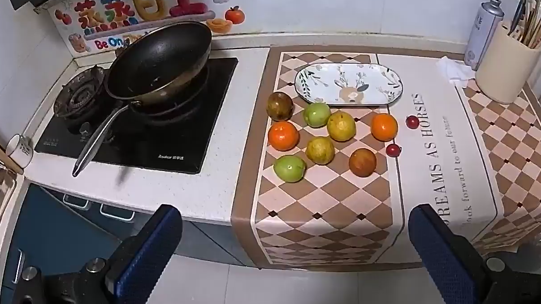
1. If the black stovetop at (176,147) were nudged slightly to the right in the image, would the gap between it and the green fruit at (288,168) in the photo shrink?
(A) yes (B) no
A
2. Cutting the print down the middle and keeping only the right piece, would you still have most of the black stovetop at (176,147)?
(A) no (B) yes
A
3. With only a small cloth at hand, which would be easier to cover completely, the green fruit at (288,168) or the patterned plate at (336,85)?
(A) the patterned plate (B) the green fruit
B
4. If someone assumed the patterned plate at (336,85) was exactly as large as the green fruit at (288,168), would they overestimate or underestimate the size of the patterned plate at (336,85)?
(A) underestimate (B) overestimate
A
